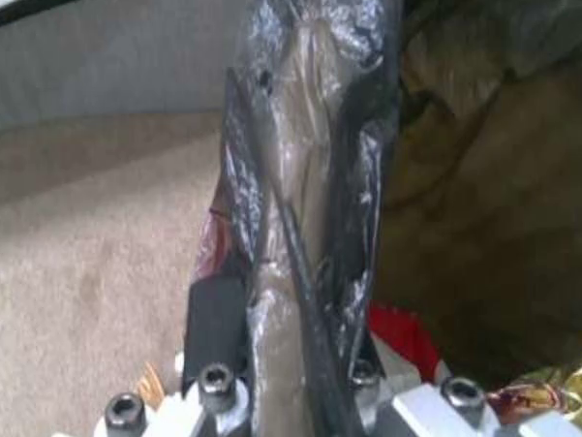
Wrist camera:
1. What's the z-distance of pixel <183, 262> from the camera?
About 0.595 m
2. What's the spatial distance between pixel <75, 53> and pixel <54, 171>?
About 0.134 m
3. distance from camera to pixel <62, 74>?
About 0.614 m
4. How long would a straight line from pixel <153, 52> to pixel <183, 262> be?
About 0.209 m
